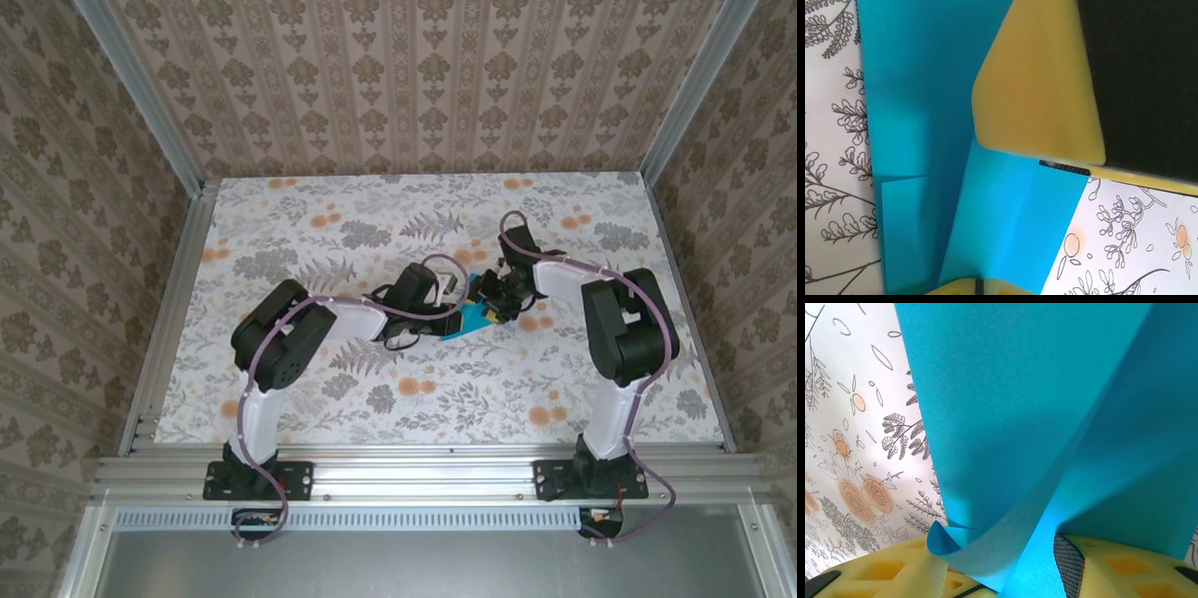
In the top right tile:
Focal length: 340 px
Estimate the camera's range to the paper at pixel 922,93. Answer in millimeters. A rough figure will do. Spell it out. ninety-five millimetres
Guess how far the spot at 1012,12 is from the lens. Answer in millimeters. A rough figure will do. Spell it out. sixty-two millimetres
the depth at the spot at 998,49? Answer in millimeters. A rough figure will do. Spell it out. sixty-eight millimetres
How far does the spot at 931,72 lie from the point of view of this shot? Answer in millimeters. A rough figure will do. Spell it out. ninety-eight millimetres
Can you tell me which is farther away, the spot at 1062,232 or the spot at 819,129? the spot at 1062,232
What depth would a depth sensor at the camera report for the spot at 837,9? Answer in millimeters. A rough figure will do. Spell it out. eighty-five millimetres
Tell me how far it is between the paper at pixel 922,93 and the spot at 931,72. Answer in millimeters. A rough figure will do. Spell it out. seven millimetres
Range to the spot at 936,143? Answer in millimeters. A rough figure will do. Spell it out. ninety-four millimetres
